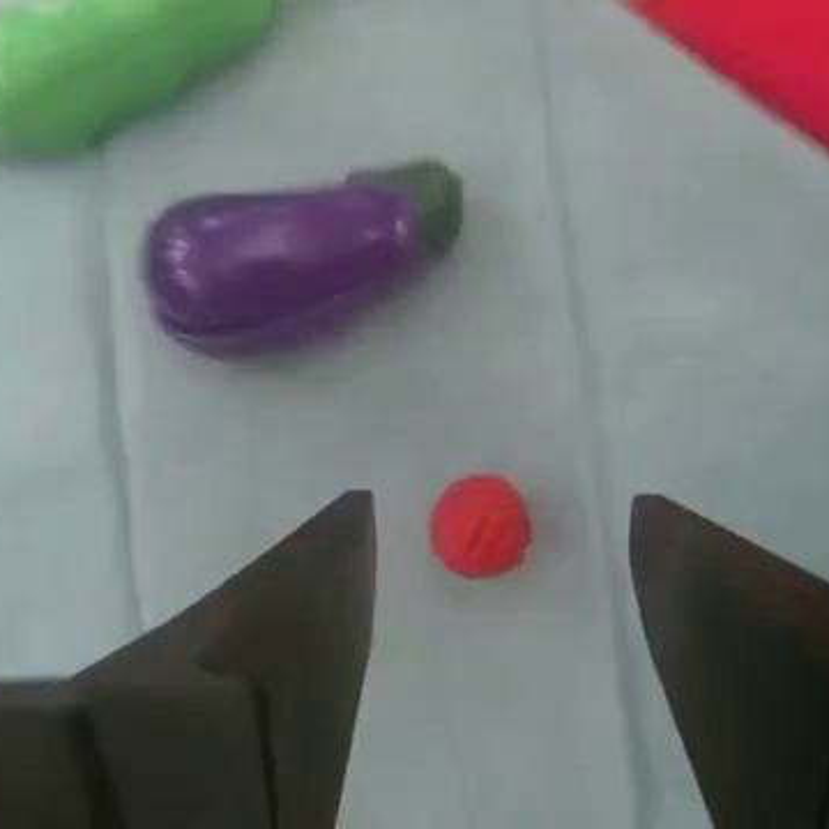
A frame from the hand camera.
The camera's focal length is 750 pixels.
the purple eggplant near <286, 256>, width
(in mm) approx. 31 mm
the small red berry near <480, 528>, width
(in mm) approx. 22 mm
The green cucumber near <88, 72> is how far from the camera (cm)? approx. 16.6 cm
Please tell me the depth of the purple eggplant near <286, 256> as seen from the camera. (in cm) approx. 15.5 cm
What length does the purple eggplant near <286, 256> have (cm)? approx. 6.9 cm
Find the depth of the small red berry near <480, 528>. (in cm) approx. 16.0 cm
